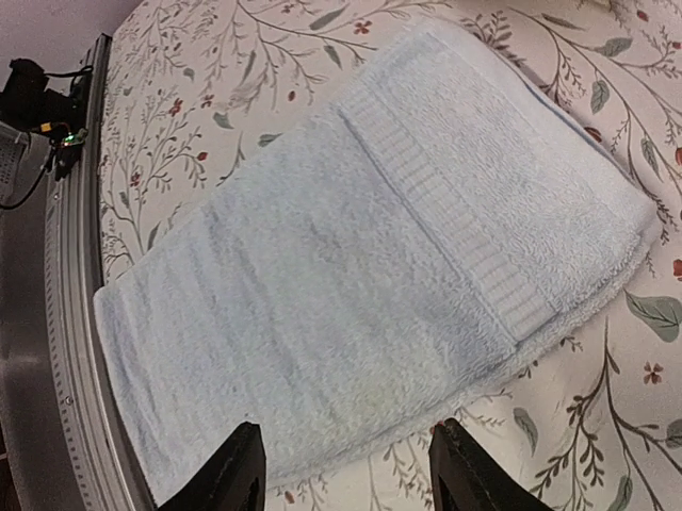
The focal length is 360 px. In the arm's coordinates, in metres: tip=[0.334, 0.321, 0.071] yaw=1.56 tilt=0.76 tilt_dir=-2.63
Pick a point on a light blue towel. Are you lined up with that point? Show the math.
Light blue towel: pixel (412, 244)
Going straight down, the gripper lands at: (416, 392)
Error right in the image: about 0.000 m
Error up in the image: about 0.071 m
Image right, in the arm's axes = (cos(yaw), sin(yaw)) = (cos(1.56), sin(1.56)) = (0.011, 1.000)
Image up, in the arm's axes = (-sin(yaw), cos(yaw)) = (-1.000, 0.011)
Move = error right * image right + error up * image up = 0.000 * (0.011, 1.000) + 0.071 * (-1.000, 0.011) = (-0.071, 0.001) m
Goal = tip + move = (0.334, 0.321) + (-0.071, 0.001) = (0.263, 0.322) m
Distance to move = sqrt((-0.071)^2 + 0.001^2) = 0.071 m
Lined up (within 0.02 m)? 0.071 >= 0.02, so no
